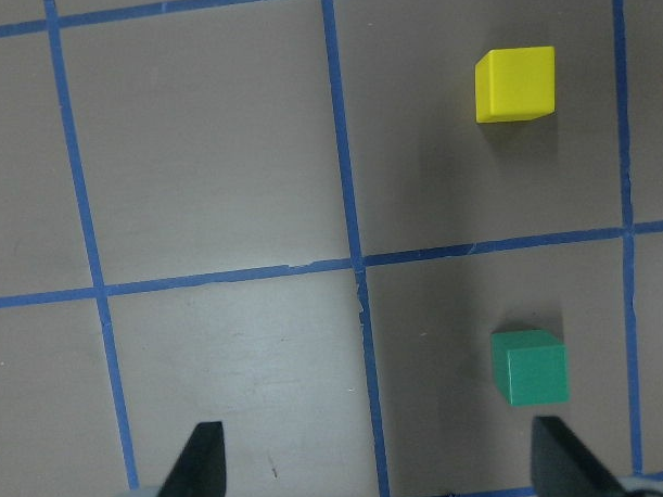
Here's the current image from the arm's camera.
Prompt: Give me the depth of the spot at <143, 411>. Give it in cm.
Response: About 48.0 cm.

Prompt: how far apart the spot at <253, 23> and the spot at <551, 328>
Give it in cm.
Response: About 37.8 cm.

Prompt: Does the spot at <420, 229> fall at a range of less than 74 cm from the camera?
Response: Yes.

